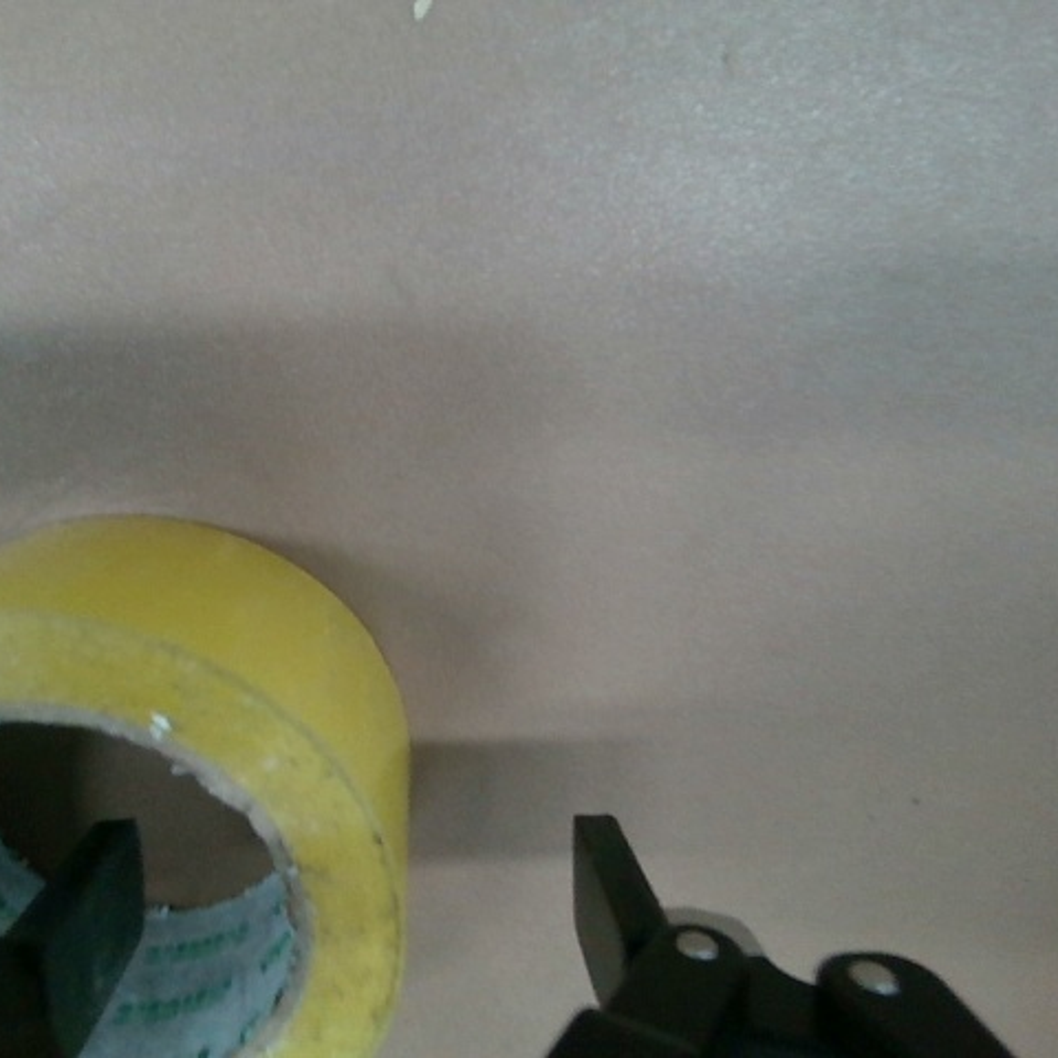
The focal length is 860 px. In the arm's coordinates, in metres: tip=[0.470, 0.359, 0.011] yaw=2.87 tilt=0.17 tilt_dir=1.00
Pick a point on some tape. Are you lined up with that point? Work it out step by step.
Tape: at (159, 633)
Where the gripper would land: (357, 842)
Offset right in the picture ≈ -0.021 m
Offset up in the picture ≈ 0.057 m
Picture right, in the arm's axes = (cos(yaw), sin(yaw)) = (cos(2.87), sin(2.87)) = (-0.963, 0.268)
Picture up, in the arm's axes = (-sin(yaw), cos(yaw)) = (-0.268, -0.963)
Move = offset right × picture right + offset up × picture up = -0.021 × (-0.963, 0.268) + 0.057 × (-0.268, -0.963) = (0.005, -0.061) m
Goal = tip + move = (0.470, 0.359) + (0.005, -0.061) = (0.475, 0.298) m
Distance to move = √(0.005² + (-0.061)²) = 0.061 m
Lined up (within 0.02 m)? 0.061 ≥ 0.02, so no
